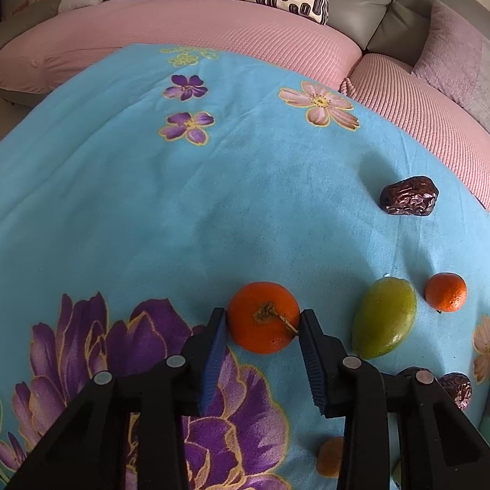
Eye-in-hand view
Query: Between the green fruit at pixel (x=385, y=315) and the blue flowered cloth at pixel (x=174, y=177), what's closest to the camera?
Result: The green fruit
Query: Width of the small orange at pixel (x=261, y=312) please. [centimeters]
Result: 3.3 cm
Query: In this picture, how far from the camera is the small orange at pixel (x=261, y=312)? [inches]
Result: 4.1 in
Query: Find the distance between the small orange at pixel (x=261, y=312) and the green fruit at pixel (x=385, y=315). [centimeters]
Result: 6.7 cm
